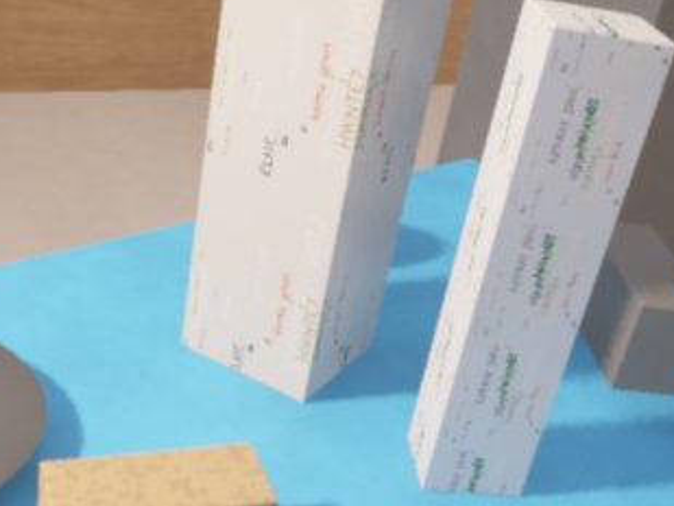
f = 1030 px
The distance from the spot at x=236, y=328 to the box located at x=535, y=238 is 16 cm.
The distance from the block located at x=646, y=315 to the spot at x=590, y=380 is 5 cm.
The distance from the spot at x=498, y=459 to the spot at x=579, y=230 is 11 cm.
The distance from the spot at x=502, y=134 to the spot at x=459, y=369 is 9 cm.
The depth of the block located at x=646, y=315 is 52 cm.
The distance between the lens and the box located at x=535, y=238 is 38 cm.
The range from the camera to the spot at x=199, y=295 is 49 cm.
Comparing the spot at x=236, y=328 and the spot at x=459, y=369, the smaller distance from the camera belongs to the spot at x=459, y=369.
